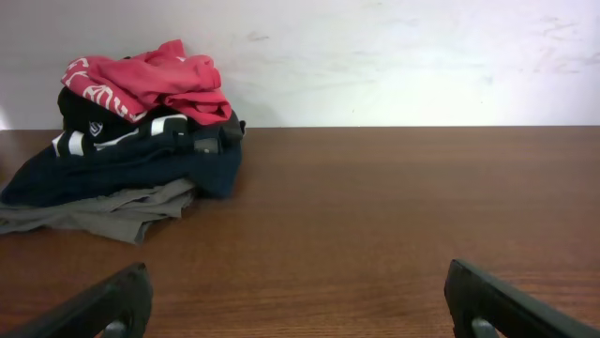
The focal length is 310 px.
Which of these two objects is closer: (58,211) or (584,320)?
(584,320)

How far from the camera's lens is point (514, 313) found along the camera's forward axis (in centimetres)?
6.6

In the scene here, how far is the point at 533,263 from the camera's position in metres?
0.32

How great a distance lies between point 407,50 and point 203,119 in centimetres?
39.3

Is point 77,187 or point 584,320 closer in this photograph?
point 584,320

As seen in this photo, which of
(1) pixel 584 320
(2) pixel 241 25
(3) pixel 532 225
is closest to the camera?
(1) pixel 584 320

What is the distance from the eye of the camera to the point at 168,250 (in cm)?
33.0

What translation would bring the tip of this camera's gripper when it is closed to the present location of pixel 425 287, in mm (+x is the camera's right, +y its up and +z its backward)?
(121, -81, -198)

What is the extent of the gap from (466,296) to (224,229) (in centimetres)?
30.9

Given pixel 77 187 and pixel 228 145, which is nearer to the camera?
pixel 77 187

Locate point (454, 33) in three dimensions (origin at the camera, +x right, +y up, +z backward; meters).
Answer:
(0.278, 0.247, -0.548)

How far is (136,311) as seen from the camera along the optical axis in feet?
0.28

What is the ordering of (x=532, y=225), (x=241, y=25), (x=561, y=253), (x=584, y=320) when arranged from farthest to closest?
(x=241, y=25) > (x=532, y=225) > (x=561, y=253) > (x=584, y=320)

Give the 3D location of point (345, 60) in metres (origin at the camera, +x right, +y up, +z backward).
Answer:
(0.082, 0.202, -0.563)

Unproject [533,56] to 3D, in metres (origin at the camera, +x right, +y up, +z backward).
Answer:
(0.445, 0.215, -0.576)

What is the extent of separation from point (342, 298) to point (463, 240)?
16.7 centimetres

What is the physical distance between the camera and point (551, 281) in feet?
0.99

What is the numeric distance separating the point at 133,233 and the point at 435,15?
576 mm

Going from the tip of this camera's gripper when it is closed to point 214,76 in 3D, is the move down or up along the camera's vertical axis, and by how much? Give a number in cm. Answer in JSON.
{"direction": "up", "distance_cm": 15.2}

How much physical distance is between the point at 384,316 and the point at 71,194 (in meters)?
0.36

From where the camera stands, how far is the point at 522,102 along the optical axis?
0.62 metres

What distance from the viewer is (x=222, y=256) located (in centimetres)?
32.3

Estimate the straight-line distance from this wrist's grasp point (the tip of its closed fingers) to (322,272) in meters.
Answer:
0.23

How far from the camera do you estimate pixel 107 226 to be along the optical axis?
332 millimetres

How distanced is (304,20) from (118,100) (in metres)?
0.33

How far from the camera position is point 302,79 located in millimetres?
578

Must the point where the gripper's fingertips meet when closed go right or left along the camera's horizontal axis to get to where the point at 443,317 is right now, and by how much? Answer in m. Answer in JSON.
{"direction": "right", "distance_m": 0.127}
